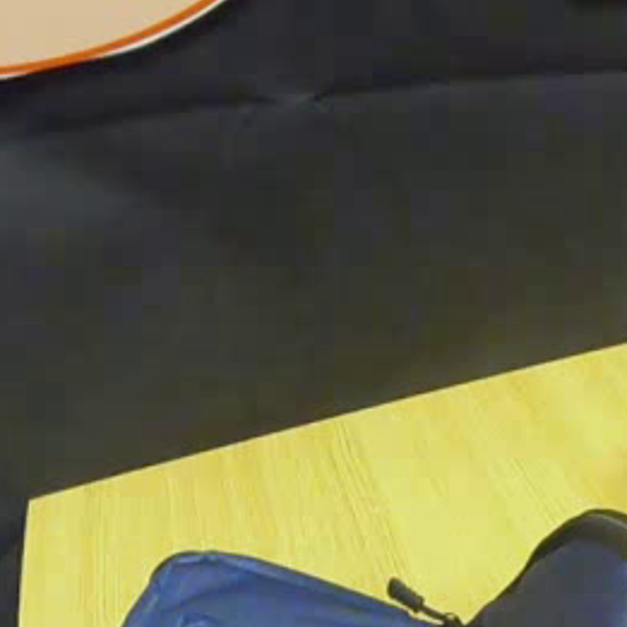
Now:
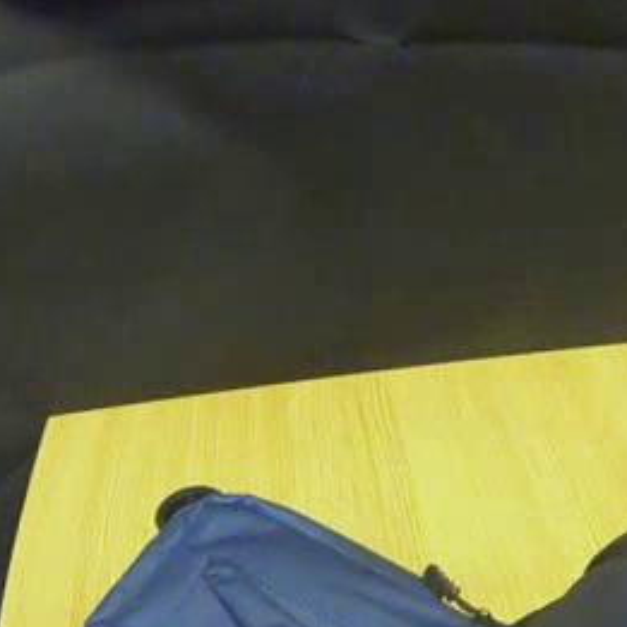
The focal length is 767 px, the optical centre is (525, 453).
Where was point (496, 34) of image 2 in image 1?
[406, 77]
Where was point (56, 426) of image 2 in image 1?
[38, 508]
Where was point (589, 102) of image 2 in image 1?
[507, 130]
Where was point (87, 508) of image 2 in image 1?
[82, 584]
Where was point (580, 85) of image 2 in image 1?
[495, 115]
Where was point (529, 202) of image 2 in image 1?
[463, 235]
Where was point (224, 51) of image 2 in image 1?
[144, 125]
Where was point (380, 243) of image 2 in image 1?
[325, 292]
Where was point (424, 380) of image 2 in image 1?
[388, 417]
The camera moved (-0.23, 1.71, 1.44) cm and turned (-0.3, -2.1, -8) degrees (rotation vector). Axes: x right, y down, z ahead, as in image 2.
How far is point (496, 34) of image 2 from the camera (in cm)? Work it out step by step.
In image 1: (406, 77)
Lens distortion: too large to triangulate
Depth by eye ≈ 40.0 cm
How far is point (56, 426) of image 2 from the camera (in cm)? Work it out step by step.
In image 1: (38, 508)
Lens distortion: too large to triangulate
Depth by eye ≈ 57.4 cm
